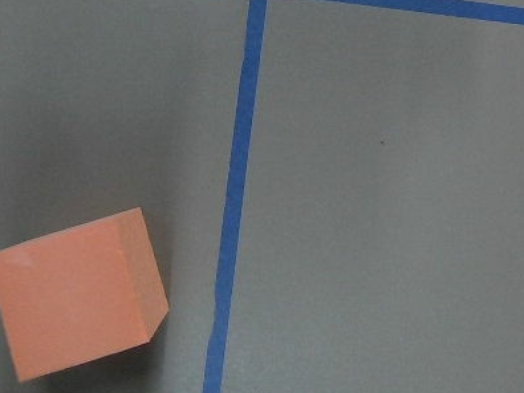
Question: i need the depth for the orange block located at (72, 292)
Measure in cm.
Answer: 27.8 centimeters

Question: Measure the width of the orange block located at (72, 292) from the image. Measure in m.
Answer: 0.079 meters

